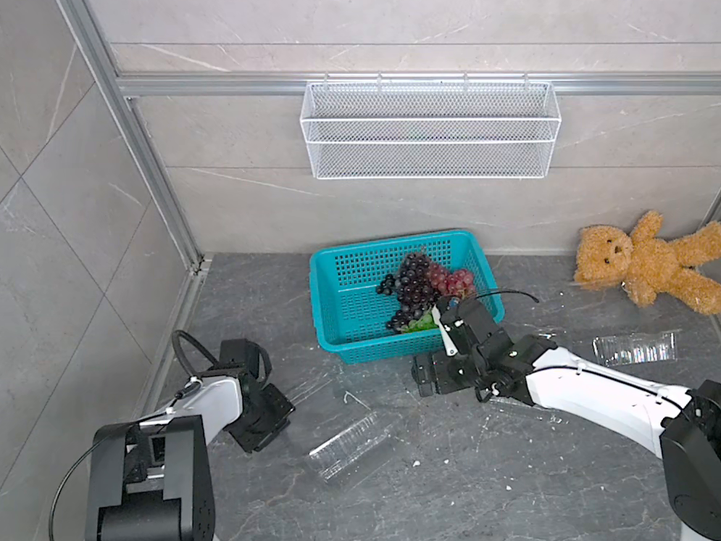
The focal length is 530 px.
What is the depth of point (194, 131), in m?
1.02
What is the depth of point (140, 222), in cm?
105.8
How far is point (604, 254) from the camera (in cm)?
112.1
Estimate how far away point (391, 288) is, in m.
1.14
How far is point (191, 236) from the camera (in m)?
1.21
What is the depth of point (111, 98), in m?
0.93
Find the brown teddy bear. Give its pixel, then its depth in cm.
(608, 257), 111.3 cm
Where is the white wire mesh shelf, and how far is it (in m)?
(516, 136), 0.901 m
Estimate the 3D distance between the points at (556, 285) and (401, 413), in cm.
46.7
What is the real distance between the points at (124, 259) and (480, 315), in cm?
71.1
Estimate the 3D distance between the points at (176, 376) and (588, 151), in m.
0.93
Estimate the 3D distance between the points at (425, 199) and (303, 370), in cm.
44.9
